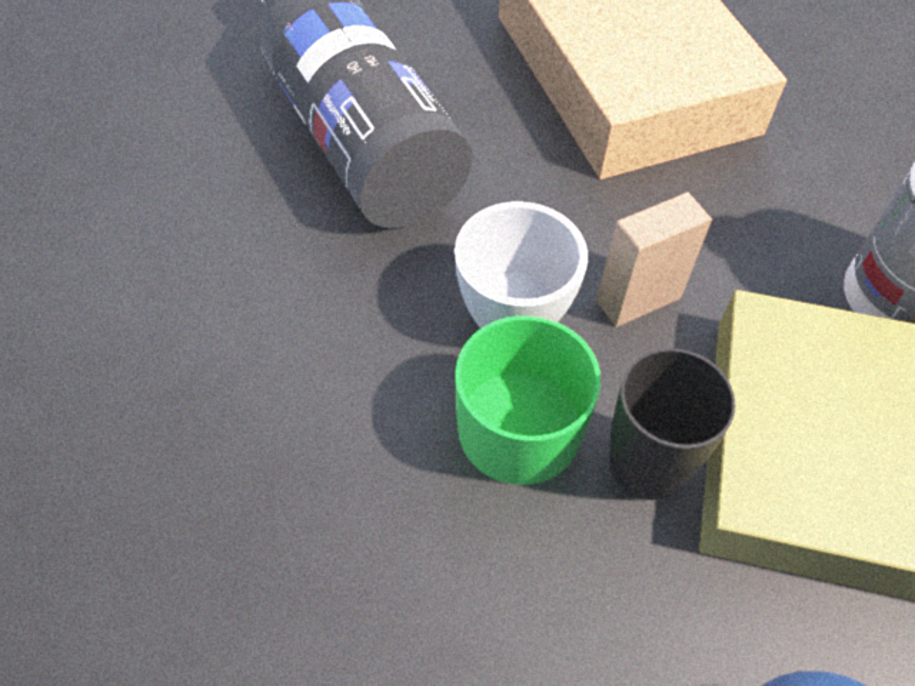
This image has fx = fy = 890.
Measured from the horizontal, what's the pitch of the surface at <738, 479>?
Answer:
0°
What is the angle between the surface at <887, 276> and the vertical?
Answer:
0°
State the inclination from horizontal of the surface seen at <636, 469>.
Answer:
85°
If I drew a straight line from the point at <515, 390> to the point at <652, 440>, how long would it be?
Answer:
9.9 cm
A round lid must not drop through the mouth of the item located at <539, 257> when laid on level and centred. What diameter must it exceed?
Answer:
5.8 cm
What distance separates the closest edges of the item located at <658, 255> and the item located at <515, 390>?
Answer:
4.9 cm
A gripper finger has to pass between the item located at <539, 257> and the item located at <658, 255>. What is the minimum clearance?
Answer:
1.4 cm
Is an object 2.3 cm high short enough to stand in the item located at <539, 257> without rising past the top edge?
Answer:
yes
